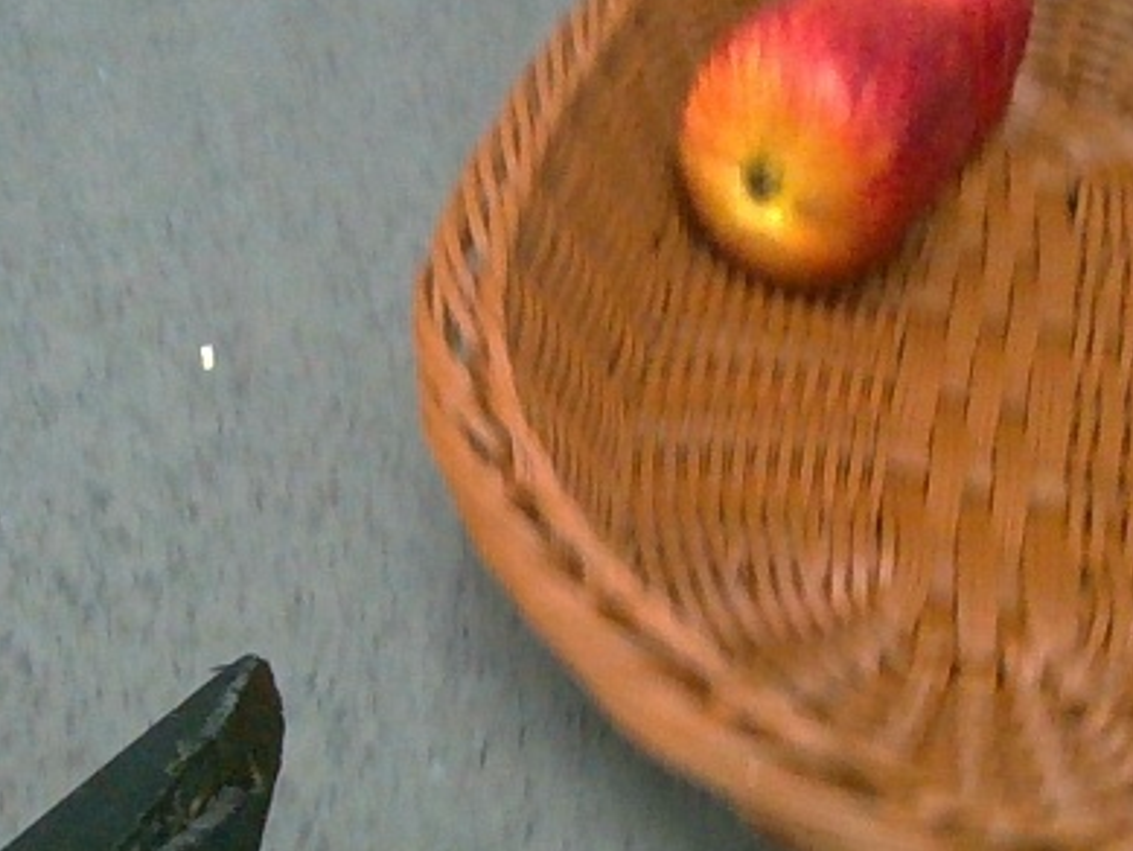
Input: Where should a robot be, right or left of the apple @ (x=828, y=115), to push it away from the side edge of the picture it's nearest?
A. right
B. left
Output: A.
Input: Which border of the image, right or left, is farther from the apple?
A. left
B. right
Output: A.
